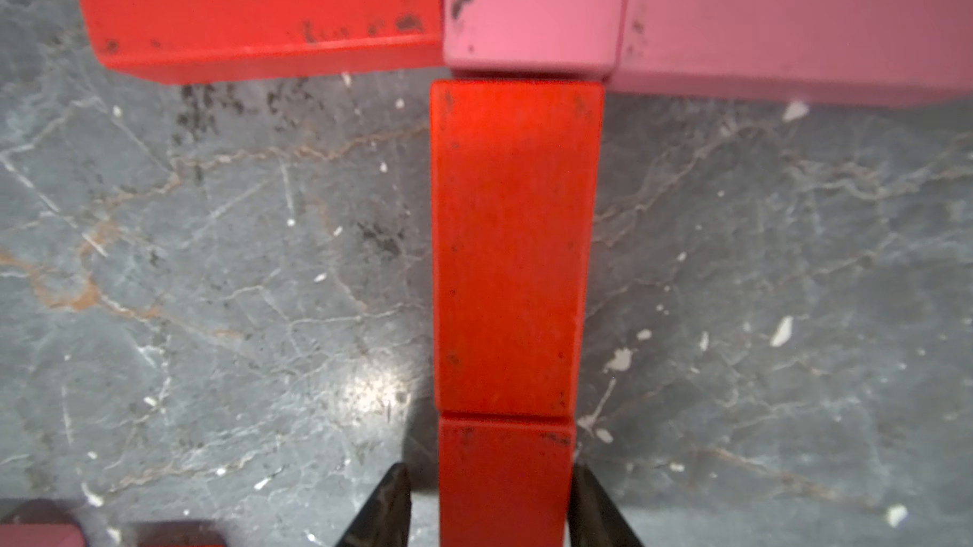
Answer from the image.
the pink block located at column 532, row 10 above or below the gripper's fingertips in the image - above
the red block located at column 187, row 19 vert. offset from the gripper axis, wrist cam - 97 mm up
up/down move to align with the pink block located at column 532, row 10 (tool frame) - 98 mm up
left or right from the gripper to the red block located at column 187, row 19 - left
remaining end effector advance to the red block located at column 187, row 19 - 9 mm
